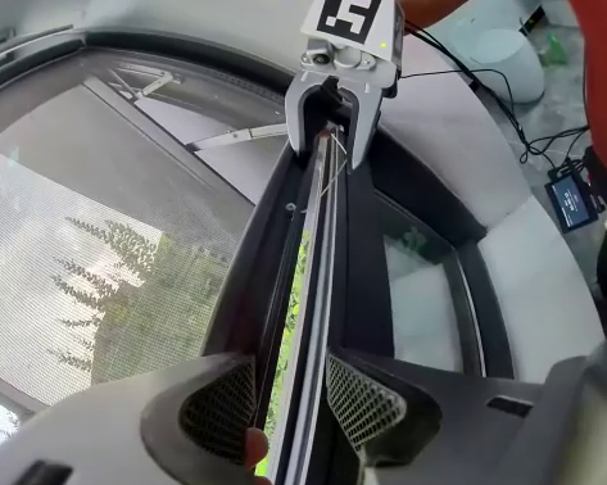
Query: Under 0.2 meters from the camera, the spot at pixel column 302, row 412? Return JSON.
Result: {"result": true}
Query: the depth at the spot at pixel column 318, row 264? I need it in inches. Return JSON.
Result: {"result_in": 5.1}
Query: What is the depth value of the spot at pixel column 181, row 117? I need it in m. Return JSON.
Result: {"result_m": 0.419}
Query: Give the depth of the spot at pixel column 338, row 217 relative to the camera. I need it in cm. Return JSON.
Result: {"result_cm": 15.0}
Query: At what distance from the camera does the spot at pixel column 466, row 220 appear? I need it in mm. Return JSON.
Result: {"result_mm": 552}
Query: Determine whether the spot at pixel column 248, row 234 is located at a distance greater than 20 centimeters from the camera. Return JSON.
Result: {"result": false}
